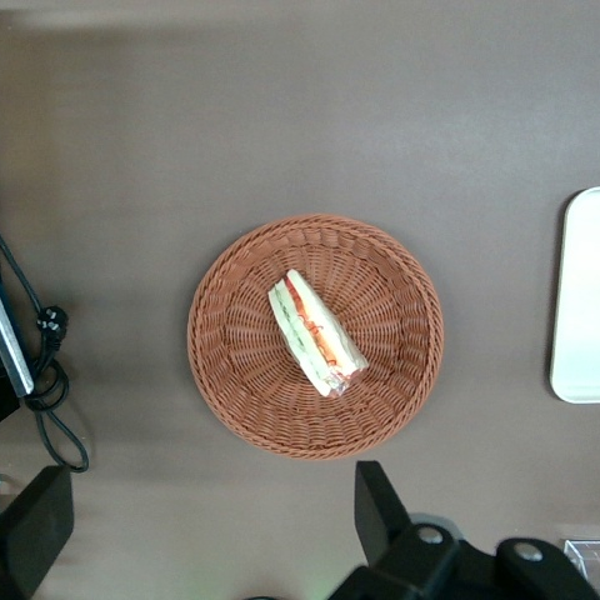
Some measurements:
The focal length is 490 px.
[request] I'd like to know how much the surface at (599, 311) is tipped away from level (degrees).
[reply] 0
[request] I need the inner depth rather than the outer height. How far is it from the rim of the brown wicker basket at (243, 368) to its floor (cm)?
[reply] 4.4
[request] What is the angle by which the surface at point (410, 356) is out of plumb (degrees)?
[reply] 34
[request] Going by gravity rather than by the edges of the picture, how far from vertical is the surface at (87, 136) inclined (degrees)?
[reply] 90
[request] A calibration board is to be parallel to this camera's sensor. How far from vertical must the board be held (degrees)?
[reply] 78
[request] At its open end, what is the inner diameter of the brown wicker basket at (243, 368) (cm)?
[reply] 27.4
